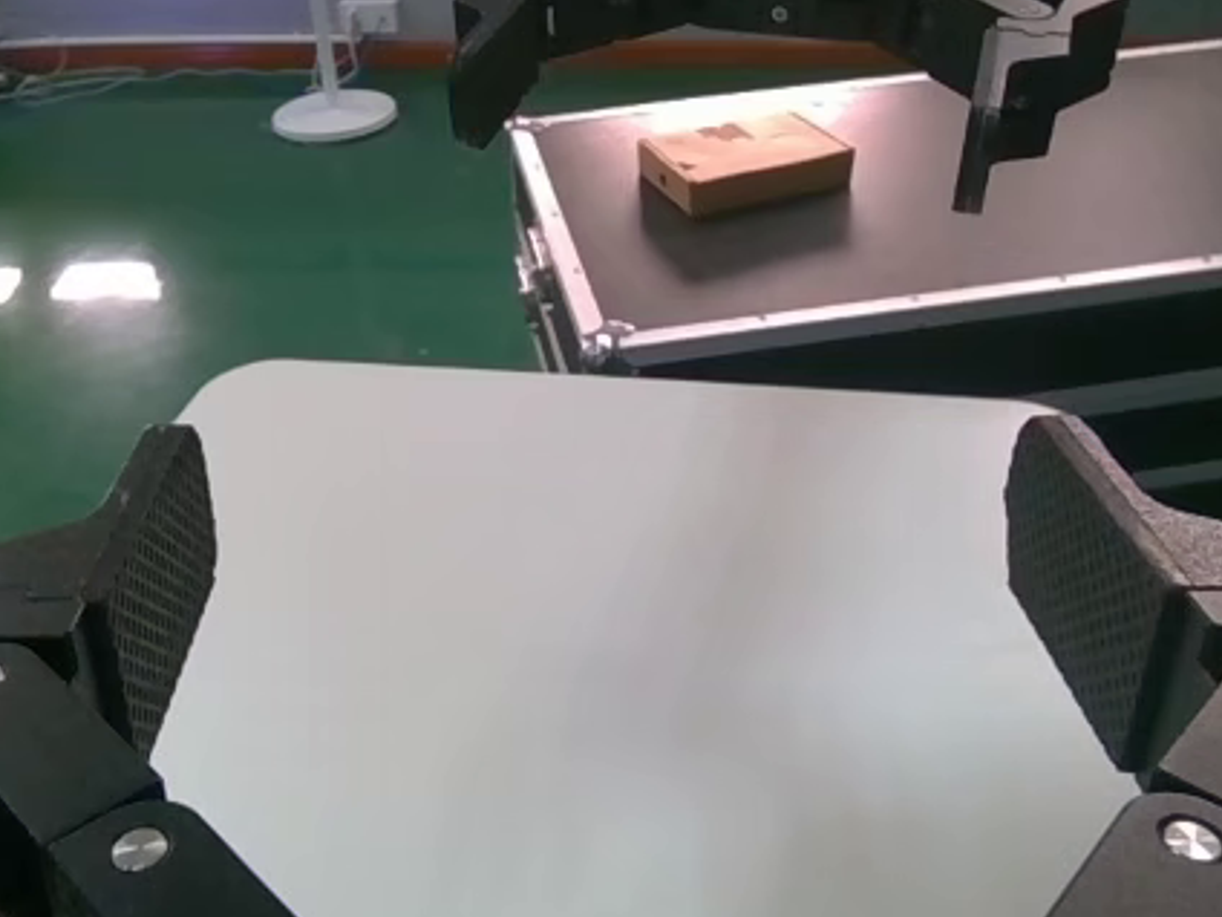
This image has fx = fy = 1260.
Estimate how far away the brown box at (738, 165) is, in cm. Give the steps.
True span: about 26.3 cm
Endpoints: (649, 182), (847, 146)
Apparent span = sqrt((847 - 649)^2 + (182 - 146)^2) = 201 px
Depth = focal length * true span / apparent span = 1260 * 26.3 / 201 = 164.9 cm
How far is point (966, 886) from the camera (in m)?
0.52
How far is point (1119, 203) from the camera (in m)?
1.55
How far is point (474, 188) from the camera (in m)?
2.95
